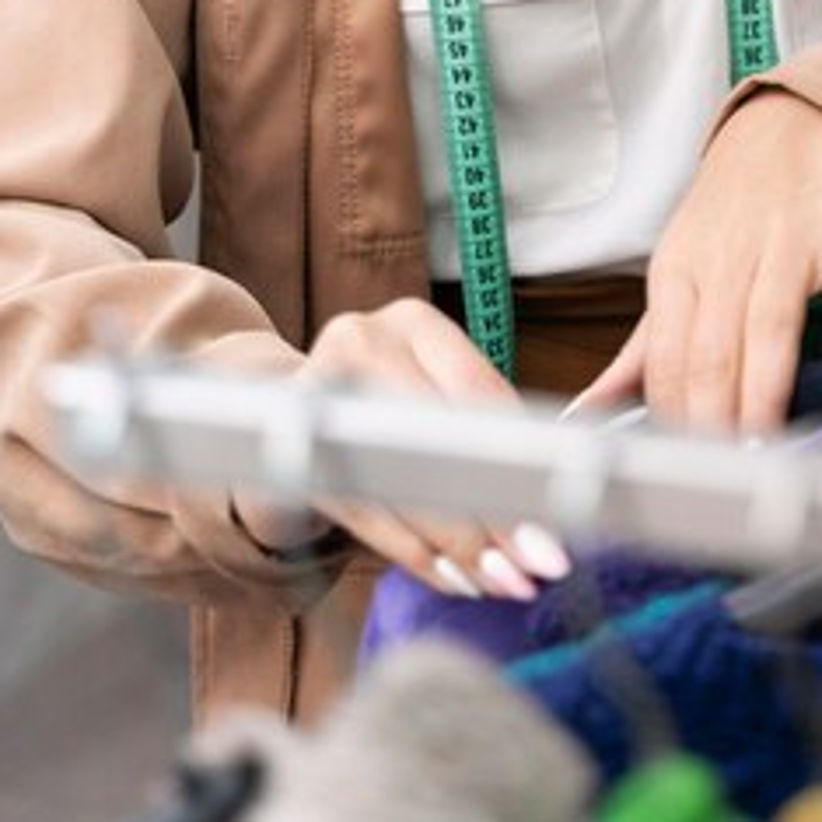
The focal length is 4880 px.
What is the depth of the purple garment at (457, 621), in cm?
138.9
